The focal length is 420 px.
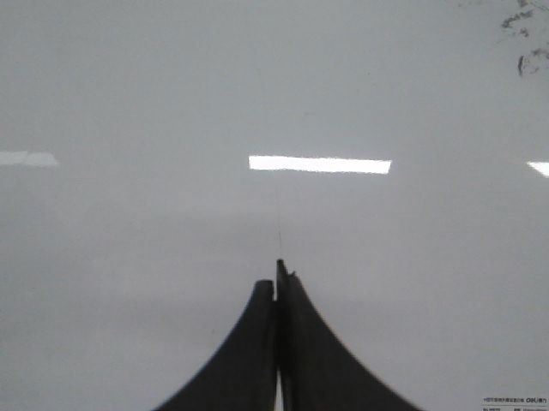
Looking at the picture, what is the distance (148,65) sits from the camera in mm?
321

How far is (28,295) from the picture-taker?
32.5 cm

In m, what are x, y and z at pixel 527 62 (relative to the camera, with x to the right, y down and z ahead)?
(0.187, -0.097, 0.312)

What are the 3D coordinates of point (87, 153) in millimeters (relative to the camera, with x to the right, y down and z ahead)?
(-141, -32, 324)

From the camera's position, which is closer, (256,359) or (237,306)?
(256,359)

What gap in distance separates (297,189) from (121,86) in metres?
0.155

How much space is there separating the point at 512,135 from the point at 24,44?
37.3 centimetres

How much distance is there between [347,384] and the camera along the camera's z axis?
67 mm

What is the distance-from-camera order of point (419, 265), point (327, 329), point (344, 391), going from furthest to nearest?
point (419, 265), point (327, 329), point (344, 391)

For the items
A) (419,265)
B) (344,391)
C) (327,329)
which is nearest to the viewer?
(344,391)

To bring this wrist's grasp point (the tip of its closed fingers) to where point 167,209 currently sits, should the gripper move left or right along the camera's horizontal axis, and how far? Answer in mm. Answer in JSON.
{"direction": "left", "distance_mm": 81}

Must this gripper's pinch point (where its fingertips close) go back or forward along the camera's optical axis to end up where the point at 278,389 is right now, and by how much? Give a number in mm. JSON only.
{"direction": "back", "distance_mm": 24}

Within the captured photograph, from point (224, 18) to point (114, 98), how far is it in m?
0.103

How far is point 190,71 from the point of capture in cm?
31.9

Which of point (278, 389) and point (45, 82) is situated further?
point (45, 82)

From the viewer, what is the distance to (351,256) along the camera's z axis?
30.9cm

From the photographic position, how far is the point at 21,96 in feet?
1.076

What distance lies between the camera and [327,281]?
0.309 m

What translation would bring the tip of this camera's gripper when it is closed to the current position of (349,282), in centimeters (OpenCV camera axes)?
(5.4, 3.2, 19.2)

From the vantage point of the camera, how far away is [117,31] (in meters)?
0.323

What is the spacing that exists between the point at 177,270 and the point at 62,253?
9.0 centimetres

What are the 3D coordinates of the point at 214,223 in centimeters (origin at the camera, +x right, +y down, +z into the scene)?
(-4.3, 2.1, 31.5)

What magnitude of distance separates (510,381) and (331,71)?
0.256 meters

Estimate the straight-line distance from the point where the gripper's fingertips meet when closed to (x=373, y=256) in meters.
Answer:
0.205

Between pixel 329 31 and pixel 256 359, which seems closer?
pixel 256 359

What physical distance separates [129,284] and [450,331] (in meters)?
0.237

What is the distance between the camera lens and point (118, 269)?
1.052 ft
